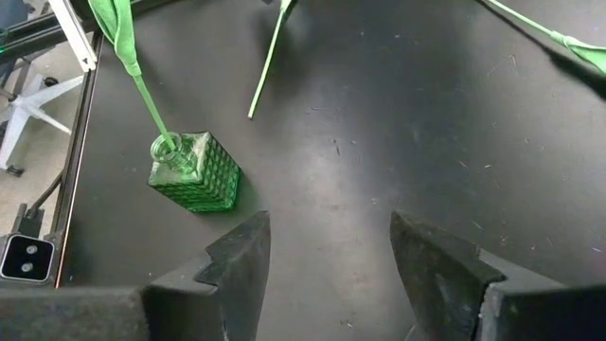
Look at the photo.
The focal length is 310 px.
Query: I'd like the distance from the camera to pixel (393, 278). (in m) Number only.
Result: 0.256
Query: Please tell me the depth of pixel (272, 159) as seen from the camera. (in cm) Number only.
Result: 33.5
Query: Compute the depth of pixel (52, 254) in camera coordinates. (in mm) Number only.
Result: 327
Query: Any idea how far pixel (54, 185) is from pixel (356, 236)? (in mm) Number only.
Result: 380
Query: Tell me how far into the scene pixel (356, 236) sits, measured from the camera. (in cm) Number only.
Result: 27.9
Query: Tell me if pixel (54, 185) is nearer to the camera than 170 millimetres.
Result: no
